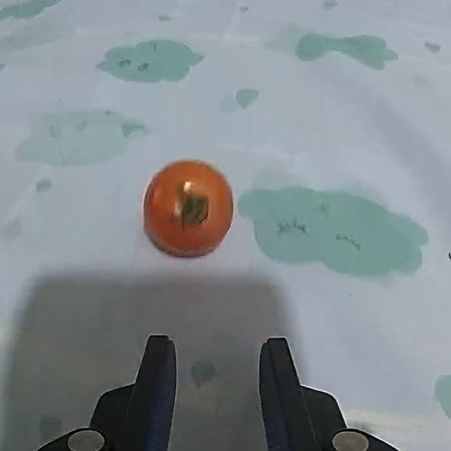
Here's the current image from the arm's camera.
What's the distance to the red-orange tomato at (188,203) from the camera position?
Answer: The depth is 0.153 m.
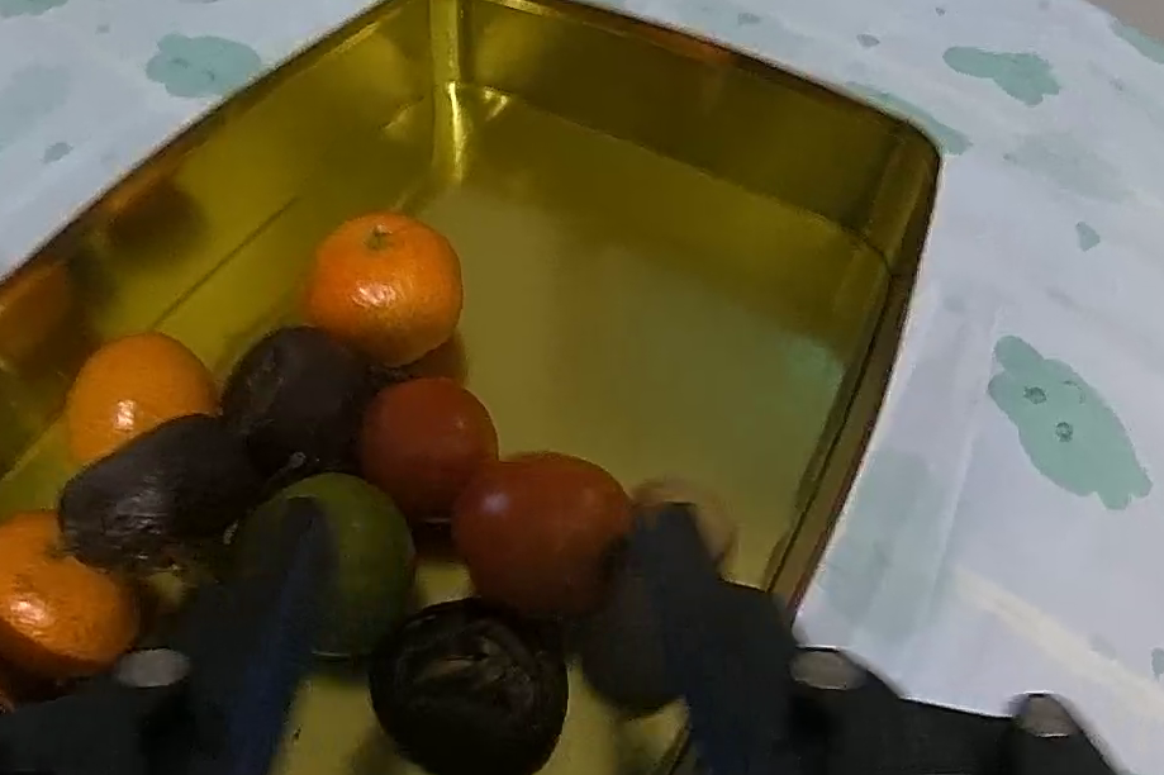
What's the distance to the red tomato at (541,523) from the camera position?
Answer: The depth is 0.141 m.
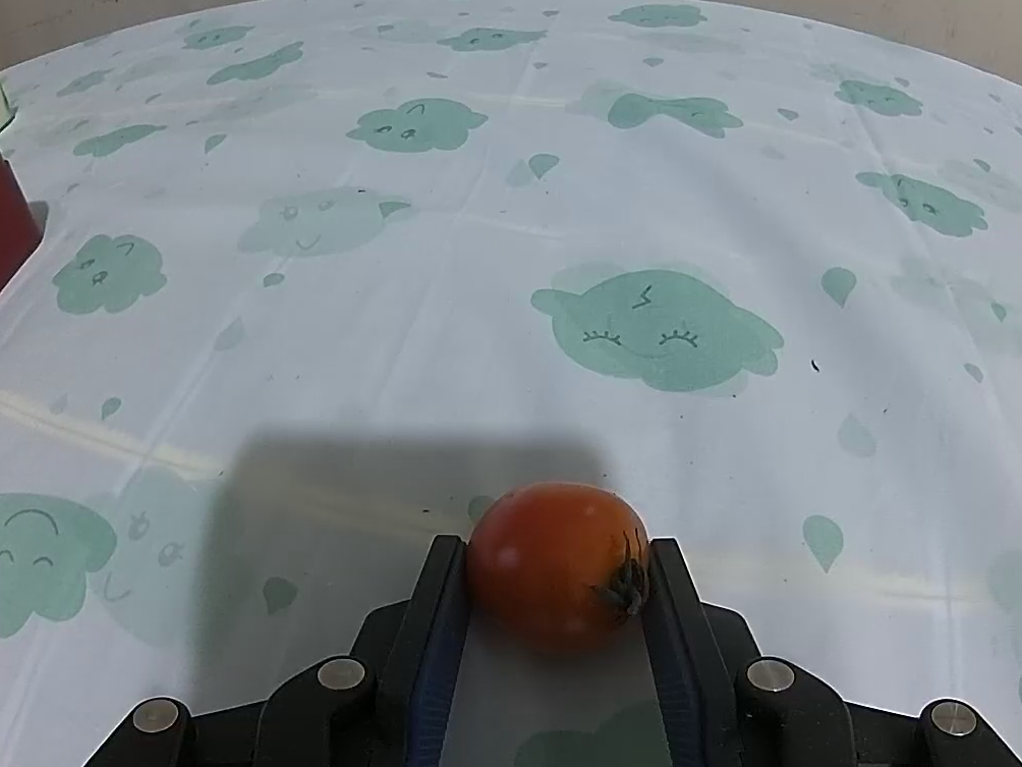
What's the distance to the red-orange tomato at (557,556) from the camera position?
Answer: The depth is 0.103 m.
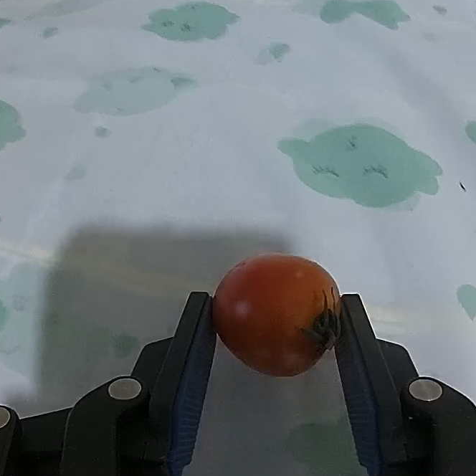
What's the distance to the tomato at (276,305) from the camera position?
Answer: The depth is 0.103 m.
